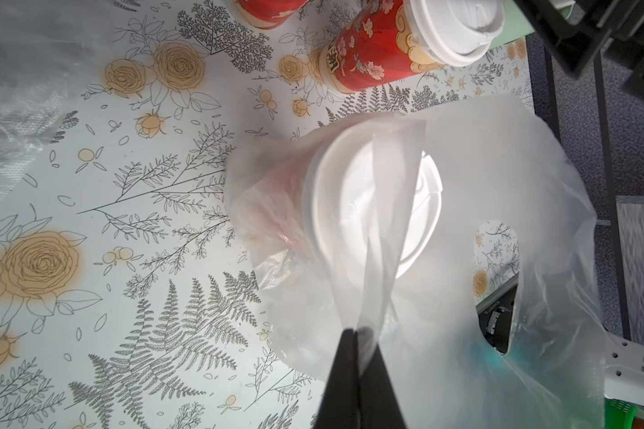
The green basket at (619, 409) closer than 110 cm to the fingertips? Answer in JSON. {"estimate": true}
